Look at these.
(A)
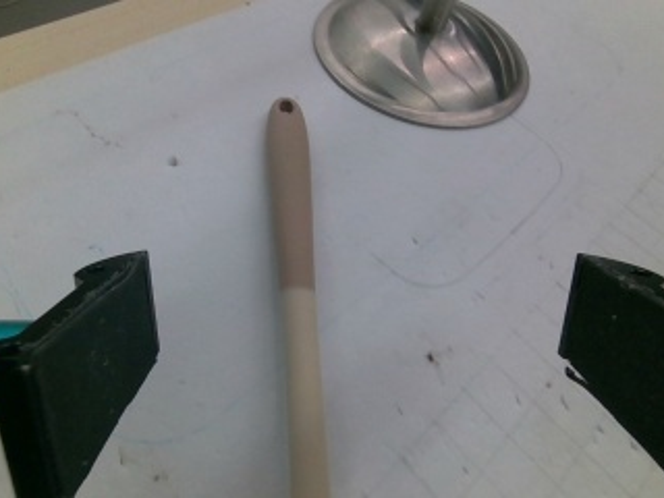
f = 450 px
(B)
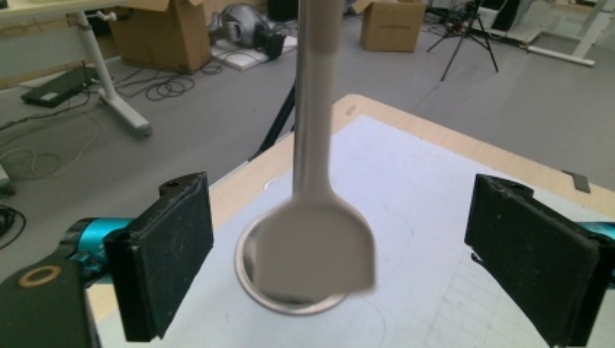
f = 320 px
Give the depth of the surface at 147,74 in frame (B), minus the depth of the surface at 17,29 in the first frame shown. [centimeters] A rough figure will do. 86
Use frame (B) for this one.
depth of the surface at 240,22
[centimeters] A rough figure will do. 220
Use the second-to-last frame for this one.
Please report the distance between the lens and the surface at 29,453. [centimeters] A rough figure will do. 6
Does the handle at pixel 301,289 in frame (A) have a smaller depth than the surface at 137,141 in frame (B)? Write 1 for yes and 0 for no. 1
